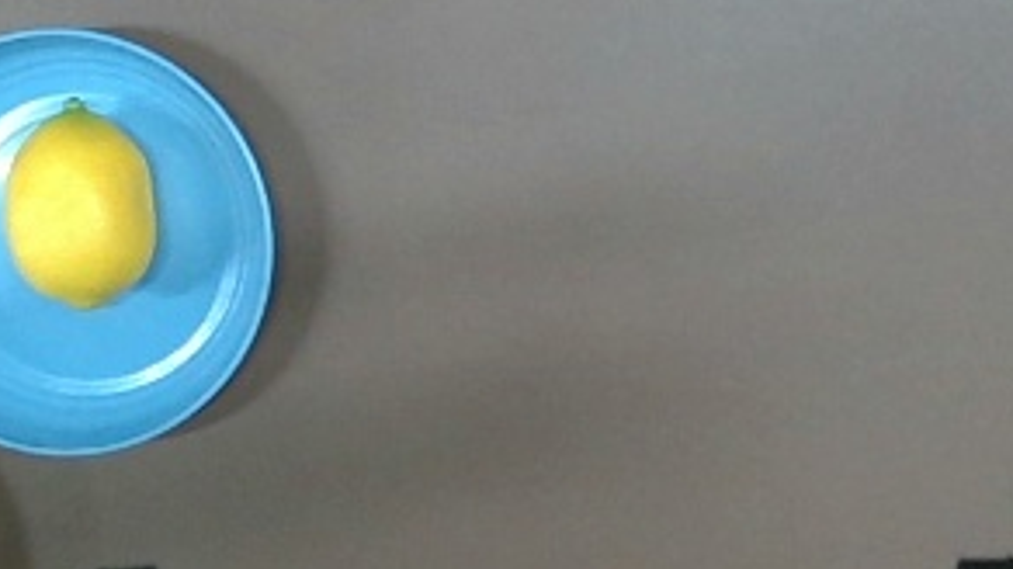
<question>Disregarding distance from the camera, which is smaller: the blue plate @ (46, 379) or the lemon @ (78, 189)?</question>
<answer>the lemon</answer>
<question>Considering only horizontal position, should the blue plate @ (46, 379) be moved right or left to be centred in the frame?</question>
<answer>right</answer>
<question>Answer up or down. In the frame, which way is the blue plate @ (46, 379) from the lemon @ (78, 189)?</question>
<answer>down</answer>
